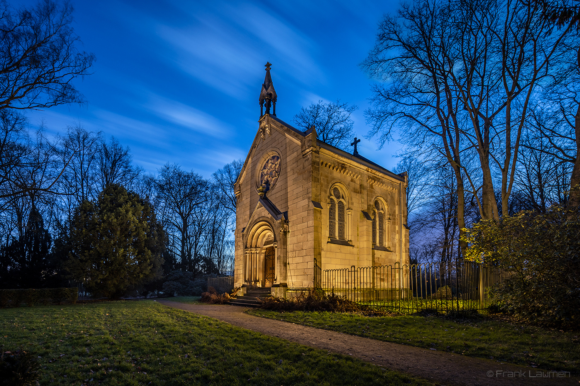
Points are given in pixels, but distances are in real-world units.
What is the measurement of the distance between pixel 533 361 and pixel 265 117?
17067 millimetres

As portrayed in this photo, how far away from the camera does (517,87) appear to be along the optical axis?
12.3m

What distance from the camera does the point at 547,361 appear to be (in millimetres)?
5117

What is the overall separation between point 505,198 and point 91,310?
17477 mm

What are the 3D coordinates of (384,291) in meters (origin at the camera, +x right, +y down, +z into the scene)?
(4.48, 4.68, 14.25)

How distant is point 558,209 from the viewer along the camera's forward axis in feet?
28.0

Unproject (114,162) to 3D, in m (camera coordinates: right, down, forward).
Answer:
(-15.16, -2.62, 26.02)

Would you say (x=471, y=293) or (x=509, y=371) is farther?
(x=471, y=293)

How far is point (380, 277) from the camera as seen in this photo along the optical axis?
13195 millimetres

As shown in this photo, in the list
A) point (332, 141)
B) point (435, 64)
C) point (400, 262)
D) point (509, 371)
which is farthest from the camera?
point (332, 141)

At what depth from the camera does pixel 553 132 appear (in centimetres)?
1355

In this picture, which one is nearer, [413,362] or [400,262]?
[413,362]

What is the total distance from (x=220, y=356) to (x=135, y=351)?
1.75 metres

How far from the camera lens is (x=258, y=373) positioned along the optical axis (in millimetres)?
4582

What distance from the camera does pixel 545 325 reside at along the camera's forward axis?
26.0 feet

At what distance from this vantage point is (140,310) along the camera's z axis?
39.9 feet

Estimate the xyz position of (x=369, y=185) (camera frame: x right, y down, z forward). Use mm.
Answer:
(4815, -455, 18141)

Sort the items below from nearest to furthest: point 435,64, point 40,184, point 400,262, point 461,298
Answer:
point 40,184 → point 461,298 → point 435,64 → point 400,262

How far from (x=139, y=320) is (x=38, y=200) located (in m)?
4.97

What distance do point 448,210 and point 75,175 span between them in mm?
29931

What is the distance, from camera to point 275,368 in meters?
4.82

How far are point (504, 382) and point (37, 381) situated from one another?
651 centimetres

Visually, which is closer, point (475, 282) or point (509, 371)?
point (509, 371)
